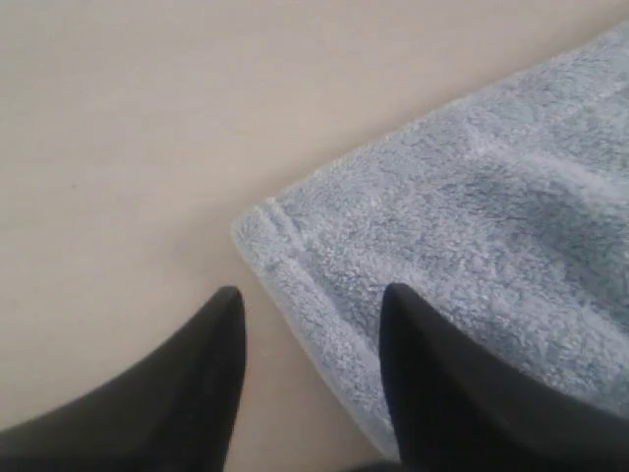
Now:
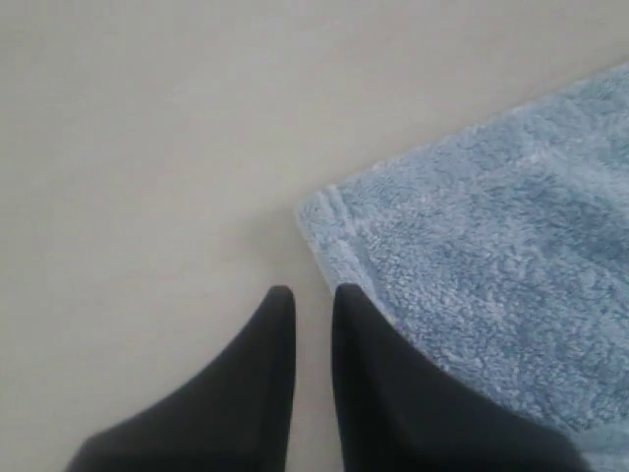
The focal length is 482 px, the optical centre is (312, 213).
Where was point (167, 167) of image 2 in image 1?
[58, 61]
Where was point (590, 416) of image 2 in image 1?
hidden
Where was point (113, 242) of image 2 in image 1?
out of view
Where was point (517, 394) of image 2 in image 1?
hidden
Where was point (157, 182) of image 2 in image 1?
[44, 75]
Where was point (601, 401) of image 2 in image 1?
hidden
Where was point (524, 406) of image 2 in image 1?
hidden
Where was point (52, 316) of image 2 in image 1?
out of view
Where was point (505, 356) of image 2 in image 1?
hidden
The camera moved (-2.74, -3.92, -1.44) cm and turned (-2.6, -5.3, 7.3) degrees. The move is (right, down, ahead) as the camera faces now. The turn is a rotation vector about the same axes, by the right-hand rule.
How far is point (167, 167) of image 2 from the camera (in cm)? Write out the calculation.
Match in image 1: (58, 61)
Lens distortion: small
Without the rotation = (58, 61) rotated by (2.6, 5.3, -7.3) degrees = (92, 74)
Parallax in y = 74 - 167 = -93 px
Pixels from centre = 74 - 213 = -139 px
Depth = (focal length * move down - pixels from centre * move ahead) / parallax = (482 * (-3.92) - (-139) * (-1.44)) / (-93) = (-1889.44 - 200.16) / (-93) = -2089.6 / (-93) = 22.5 cm
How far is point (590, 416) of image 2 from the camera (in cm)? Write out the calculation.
Match in image 1: hidden, so can't triangulate
Depth ≈ 18.7 cm
